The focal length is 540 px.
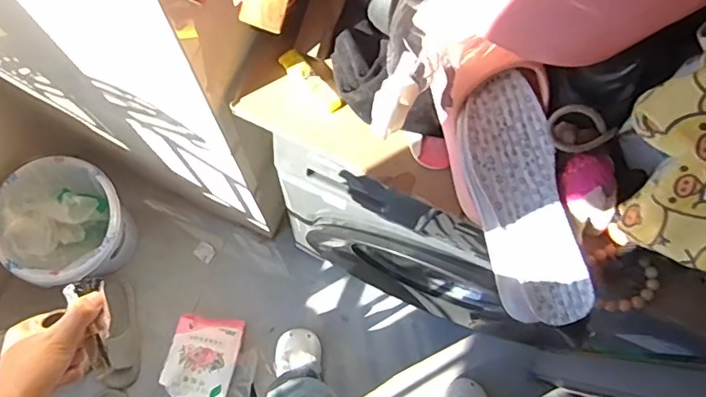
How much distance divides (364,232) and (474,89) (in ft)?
0.955

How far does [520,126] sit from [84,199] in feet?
3.062

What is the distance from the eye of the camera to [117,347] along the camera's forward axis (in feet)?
4.065

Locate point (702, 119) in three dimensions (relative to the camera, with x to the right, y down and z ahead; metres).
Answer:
(0.250, -0.056, 0.412)

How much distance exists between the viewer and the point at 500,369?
134.3cm

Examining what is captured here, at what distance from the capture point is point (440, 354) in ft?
4.374

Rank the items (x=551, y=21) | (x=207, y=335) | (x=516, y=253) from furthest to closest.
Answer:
(x=207, y=335)
(x=516, y=253)
(x=551, y=21)

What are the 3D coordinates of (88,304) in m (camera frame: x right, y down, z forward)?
(-0.215, 0.086, 0.415)

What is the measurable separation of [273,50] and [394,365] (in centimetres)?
95.0

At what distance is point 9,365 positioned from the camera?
380mm

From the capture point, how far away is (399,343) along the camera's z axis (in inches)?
52.38

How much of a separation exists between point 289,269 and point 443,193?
837 millimetres

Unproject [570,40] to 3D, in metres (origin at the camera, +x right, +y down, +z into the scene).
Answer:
(0.161, -0.117, 0.421)

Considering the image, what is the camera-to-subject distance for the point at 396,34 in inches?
21.45

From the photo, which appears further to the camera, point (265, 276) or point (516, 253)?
point (265, 276)

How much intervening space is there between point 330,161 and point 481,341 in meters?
0.906

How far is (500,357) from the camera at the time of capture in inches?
52.90

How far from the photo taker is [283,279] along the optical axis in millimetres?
1341

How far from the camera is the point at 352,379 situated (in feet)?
4.321

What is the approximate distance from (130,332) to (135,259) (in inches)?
7.21

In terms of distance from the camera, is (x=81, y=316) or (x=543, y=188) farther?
(x=543, y=188)

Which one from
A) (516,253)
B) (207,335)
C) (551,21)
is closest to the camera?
(551,21)

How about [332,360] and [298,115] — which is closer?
[298,115]
